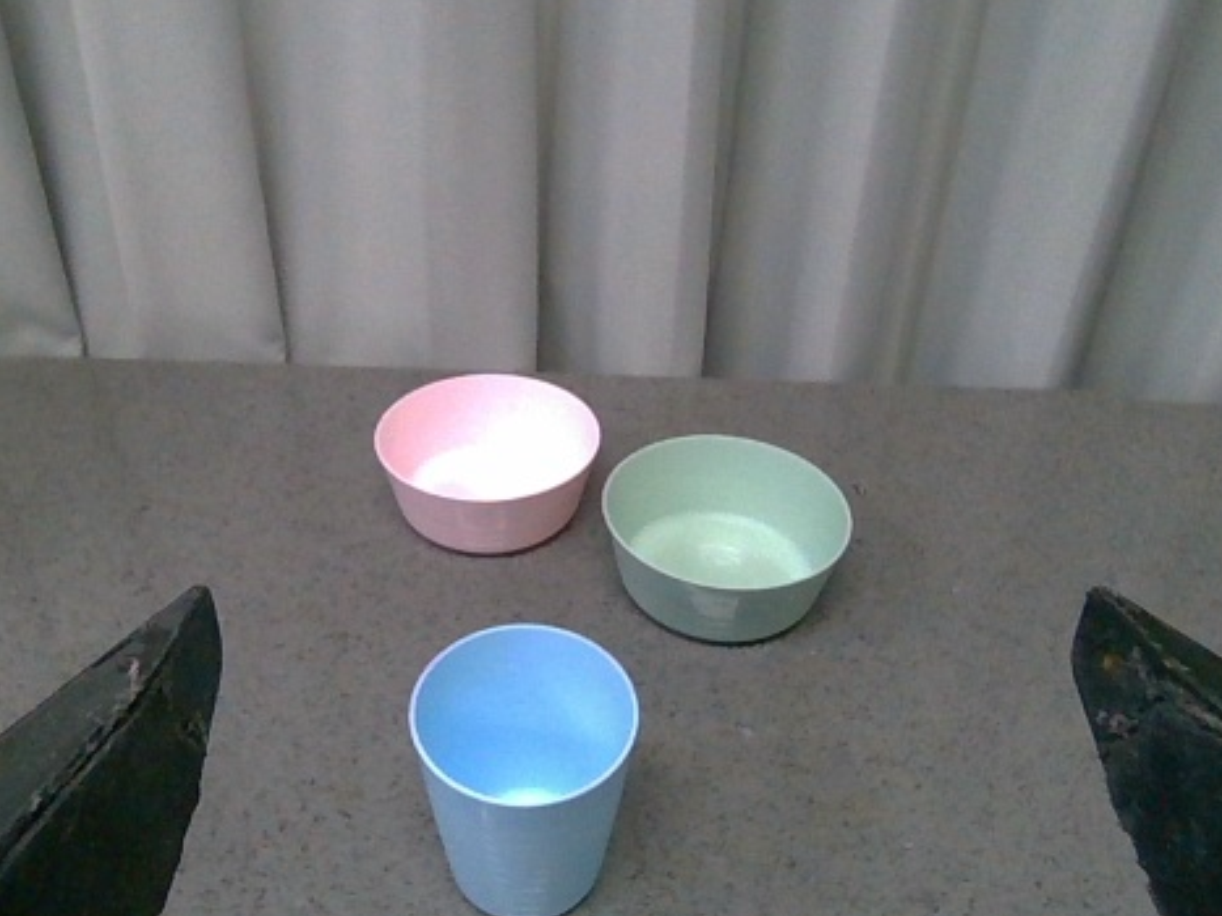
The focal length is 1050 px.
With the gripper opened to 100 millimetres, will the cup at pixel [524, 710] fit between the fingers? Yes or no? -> yes
